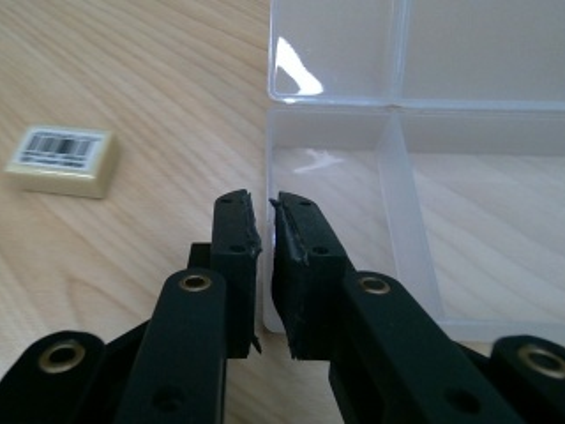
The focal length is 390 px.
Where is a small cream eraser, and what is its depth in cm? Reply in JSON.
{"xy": [64, 159], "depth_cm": 12.7}
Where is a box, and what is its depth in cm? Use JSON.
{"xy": [438, 119], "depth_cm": 12.4}
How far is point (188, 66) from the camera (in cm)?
16.9
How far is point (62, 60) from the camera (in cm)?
17.2
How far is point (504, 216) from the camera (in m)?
0.120
